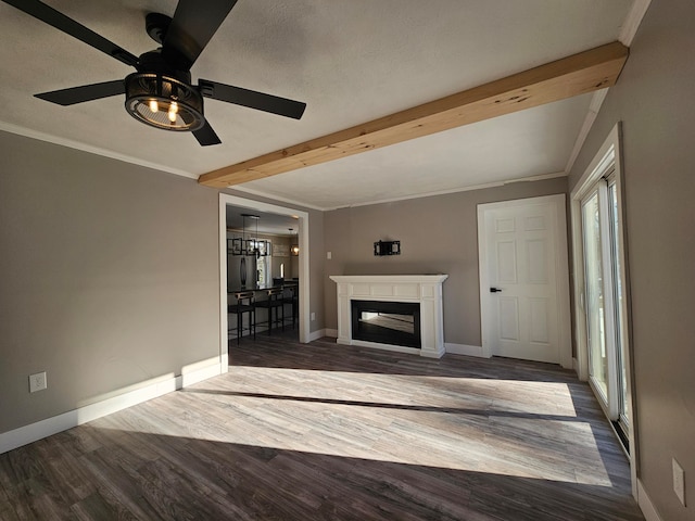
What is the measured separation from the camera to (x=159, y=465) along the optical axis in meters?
1.94

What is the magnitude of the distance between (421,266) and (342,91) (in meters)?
3.13

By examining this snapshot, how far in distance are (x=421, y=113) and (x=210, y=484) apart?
2659 mm

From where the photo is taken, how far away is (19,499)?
5.50 ft

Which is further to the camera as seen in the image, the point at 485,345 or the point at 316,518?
the point at 485,345

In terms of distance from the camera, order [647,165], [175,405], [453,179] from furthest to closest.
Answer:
1. [453,179]
2. [175,405]
3. [647,165]

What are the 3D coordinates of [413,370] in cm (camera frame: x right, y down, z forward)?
(80, 134, 359)

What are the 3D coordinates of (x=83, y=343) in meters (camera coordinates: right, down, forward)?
(-2.25, 0.71, 2.52)

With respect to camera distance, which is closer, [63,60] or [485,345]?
[63,60]

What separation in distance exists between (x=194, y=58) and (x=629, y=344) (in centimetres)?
254

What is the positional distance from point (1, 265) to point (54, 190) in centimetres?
67

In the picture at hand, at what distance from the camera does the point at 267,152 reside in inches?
109

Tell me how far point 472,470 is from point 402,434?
54 centimetres

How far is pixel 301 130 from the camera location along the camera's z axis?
7.63 ft

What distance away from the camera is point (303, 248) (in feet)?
16.9

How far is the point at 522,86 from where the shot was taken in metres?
1.67

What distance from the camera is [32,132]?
2.26 m

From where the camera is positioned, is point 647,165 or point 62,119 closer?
point 647,165

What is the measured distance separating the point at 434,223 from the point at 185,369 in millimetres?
3734

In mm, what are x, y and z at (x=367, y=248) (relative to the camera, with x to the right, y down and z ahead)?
(341, -212, 5031)

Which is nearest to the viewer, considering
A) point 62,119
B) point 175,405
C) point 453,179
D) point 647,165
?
point 647,165

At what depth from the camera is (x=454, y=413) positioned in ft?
8.32

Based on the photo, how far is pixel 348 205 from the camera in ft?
17.0
